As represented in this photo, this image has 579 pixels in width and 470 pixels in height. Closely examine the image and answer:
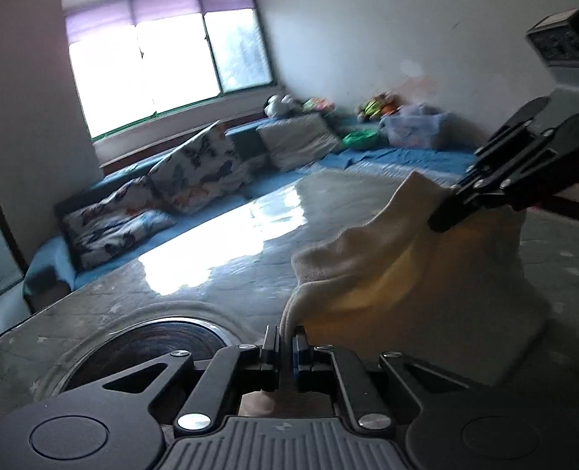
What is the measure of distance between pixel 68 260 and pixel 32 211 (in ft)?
2.010

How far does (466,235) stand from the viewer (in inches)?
8.86

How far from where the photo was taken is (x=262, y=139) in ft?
7.436

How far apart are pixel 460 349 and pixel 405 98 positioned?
2358mm

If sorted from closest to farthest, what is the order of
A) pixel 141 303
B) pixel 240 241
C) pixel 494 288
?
pixel 494 288
pixel 141 303
pixel 240 241

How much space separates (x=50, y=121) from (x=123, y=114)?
970 millimetres

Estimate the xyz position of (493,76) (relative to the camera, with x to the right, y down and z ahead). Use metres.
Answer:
(1.290, -1.045, 1.466)

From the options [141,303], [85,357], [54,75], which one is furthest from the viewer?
[54,75]

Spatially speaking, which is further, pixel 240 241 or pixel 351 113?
pixel 351 113

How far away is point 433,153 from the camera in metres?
1.819

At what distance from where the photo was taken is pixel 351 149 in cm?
222.7

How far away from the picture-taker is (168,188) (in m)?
1.859

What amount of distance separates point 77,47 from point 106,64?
1.202 ft

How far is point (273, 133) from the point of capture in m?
2.258

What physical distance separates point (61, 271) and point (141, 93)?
2003 millimetres

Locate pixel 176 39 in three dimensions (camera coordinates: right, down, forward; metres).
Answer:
(-1.075, -1.923, 2.428)

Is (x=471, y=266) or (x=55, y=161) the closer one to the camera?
(x=471, y=266)

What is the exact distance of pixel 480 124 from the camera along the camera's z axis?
171.1 centimetres

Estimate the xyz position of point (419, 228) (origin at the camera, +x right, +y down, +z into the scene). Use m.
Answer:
(0.090, -0.005, 0.203)

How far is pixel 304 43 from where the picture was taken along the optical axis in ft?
8.477

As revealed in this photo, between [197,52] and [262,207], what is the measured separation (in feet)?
9.114

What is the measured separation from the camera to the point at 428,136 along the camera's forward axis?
186.1cm

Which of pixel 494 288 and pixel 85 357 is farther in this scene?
pixel 85 357
